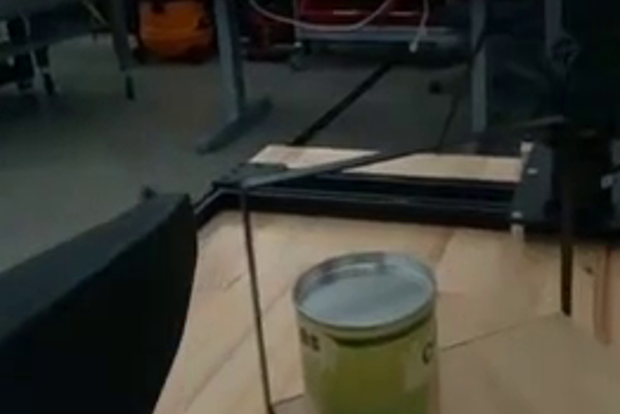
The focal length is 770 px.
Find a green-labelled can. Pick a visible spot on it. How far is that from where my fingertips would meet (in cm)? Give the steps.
Where the fingertips would meet: at (487, 240), depth ≈ 11.0 cm
Green-labelled can: at (367, 292), depth ≈ 35.5 cm
Ahead = object depth − fingertip depth = 35.5 − 11.0 = 24.5 cm
Right of the fingertips ≈ -3.3 cm
Down from the fingertips ≈ 6.7 cm
Distance = √(ahead² + right² + down²) = √(24.5² + (-3.3)² + 6.7²) = 25.6 cm
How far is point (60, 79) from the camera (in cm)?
504.6
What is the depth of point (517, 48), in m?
3.567
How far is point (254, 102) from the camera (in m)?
4.069
